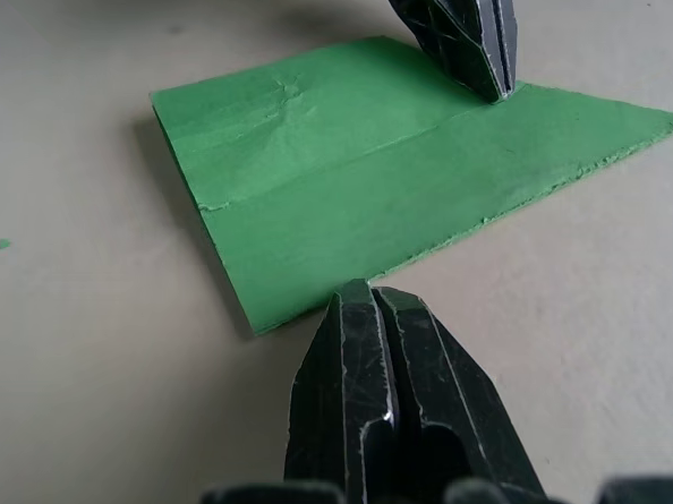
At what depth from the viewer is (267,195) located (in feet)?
0.397

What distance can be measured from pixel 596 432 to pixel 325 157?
3.71 inches

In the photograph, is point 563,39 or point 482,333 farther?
point 563,39

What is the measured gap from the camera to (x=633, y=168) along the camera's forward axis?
0.128 meters

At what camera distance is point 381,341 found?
0.070 m

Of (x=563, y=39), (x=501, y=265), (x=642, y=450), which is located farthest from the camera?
(x=563, y=39)

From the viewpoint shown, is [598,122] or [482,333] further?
[598,122]

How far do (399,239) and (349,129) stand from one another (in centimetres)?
4.1

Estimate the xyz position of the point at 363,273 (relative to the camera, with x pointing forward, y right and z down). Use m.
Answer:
(0.108, 0.006, 0.005)

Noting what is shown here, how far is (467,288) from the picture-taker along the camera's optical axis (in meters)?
0.108

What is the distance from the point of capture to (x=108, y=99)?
0.142 m

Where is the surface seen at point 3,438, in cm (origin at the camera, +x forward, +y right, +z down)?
(9.0, -6.7, 3.8)

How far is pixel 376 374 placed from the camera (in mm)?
64

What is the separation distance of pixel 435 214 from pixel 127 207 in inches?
3.29

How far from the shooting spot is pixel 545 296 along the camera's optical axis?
0.108 meters

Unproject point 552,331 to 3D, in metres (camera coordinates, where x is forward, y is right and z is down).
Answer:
(0.103, 0.051, 0.019)

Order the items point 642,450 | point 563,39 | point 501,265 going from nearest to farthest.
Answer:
point 642,450, point 501,265, point 563,39

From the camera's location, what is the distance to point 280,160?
12.6cm

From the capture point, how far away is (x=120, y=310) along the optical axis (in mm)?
106

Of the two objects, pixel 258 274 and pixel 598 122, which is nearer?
pixel 258 274

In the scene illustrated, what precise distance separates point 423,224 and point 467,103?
5.2 centimetres

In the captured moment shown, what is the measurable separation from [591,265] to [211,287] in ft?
0.317

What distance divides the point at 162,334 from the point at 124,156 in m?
0.059
